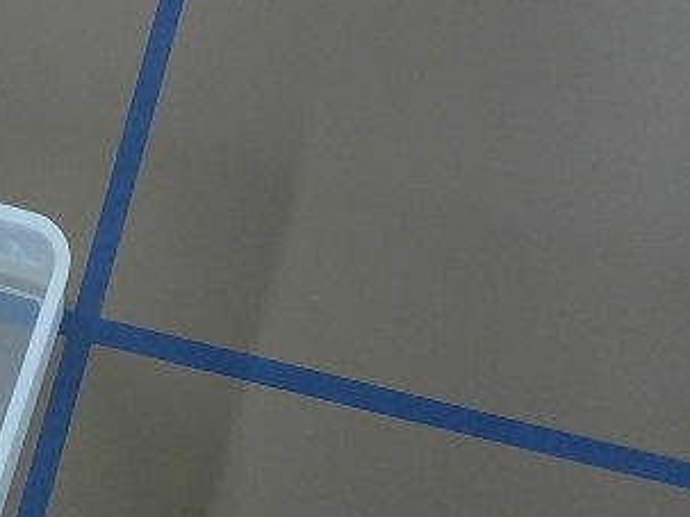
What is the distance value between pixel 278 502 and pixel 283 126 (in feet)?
0.477

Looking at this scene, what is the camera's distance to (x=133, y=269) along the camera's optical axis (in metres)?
0.408

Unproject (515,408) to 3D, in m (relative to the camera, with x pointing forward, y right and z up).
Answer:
(0.425, 0.065, -0.058)

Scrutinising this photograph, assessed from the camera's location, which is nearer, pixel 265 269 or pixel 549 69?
pixel 265 269

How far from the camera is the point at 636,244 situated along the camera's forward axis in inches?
17.44

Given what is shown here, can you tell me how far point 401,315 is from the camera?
16.65 inches

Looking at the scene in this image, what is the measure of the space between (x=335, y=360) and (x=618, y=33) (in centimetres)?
18.5

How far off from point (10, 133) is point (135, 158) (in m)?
0.050

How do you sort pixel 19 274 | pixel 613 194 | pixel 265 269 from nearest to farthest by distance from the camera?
pixel 19 274 → pixel 265 269 → pixel 613 194

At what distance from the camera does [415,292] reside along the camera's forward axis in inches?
16.74

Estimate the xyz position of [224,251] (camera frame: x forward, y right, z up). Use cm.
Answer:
(41.5, -4.7, 0.3)

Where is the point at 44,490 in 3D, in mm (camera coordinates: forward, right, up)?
(391, -111, -85)

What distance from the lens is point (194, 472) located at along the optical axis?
401 millimetres

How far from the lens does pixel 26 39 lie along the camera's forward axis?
0.413 m

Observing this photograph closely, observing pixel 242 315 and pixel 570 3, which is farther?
pixel 570 3

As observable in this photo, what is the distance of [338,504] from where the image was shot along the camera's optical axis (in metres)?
0.408

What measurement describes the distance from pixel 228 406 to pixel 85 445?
5.5 centimetres

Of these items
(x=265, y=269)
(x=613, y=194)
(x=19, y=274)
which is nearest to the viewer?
(x=19, y=274)

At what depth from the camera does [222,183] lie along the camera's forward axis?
41.8cm

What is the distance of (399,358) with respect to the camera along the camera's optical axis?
1.379ft

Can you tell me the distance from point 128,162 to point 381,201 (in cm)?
10.2

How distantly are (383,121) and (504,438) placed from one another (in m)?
0.133
